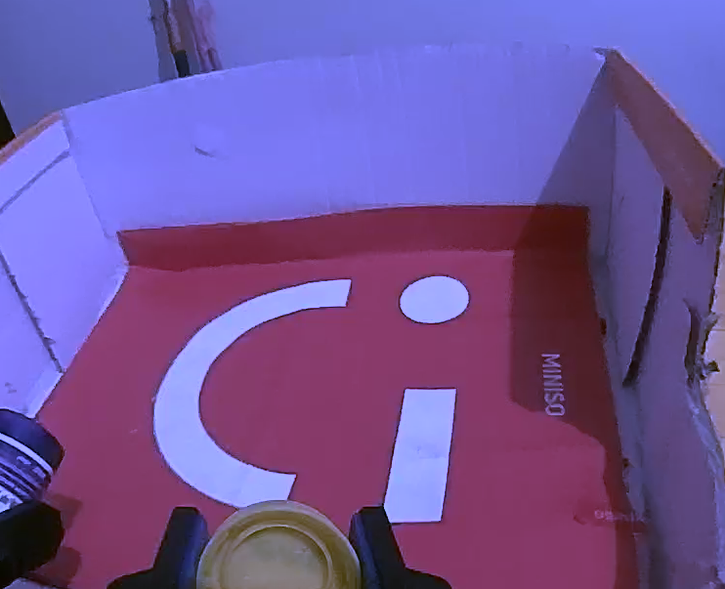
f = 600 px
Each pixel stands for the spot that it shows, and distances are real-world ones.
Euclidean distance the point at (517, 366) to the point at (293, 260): 5.4 inches
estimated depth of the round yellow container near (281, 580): 3.8 inches
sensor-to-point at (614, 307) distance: 10.0 inches
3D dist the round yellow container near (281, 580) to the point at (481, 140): 8.7 inches
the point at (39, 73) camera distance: 52.0 inches
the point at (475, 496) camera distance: 7.6 inches
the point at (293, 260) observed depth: 12.7 inches
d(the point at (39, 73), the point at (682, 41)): 58.5 inches
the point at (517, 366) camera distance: 9.5 inches
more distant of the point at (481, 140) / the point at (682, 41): the point at (682, 41)
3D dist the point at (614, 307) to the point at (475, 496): 4.5 inches
